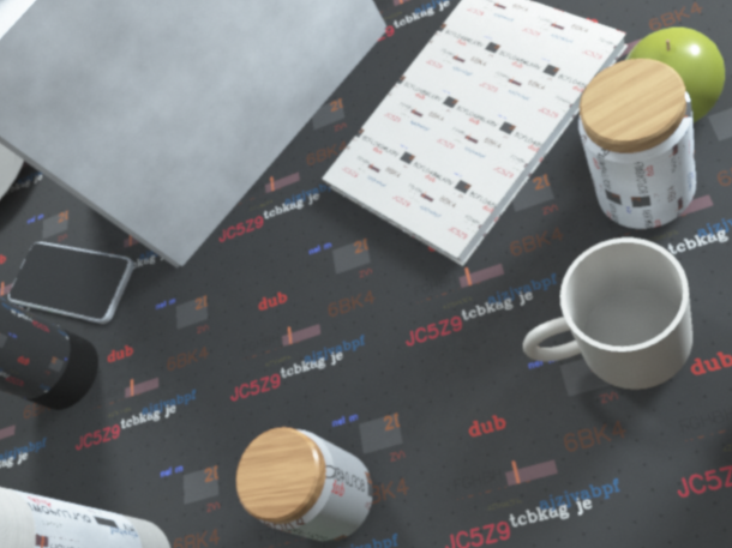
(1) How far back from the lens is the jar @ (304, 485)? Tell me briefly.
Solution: It's about 534 mm away.
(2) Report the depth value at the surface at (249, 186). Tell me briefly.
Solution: Depth: 801 mm.
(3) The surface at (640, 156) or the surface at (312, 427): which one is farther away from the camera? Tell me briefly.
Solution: The surface at (312, 427) is deeper.
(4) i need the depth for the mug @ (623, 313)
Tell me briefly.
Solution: The camera is 592 mm from the mug @ (623, 313).
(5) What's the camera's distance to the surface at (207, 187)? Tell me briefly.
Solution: 764 mm.
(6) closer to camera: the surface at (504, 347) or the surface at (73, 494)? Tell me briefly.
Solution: The surface at (504, 347) sits closer.
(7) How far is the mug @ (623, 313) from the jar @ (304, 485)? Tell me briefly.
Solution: They're about 272 mm apart.
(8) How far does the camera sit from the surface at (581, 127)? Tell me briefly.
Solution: I'd say 557 mm.
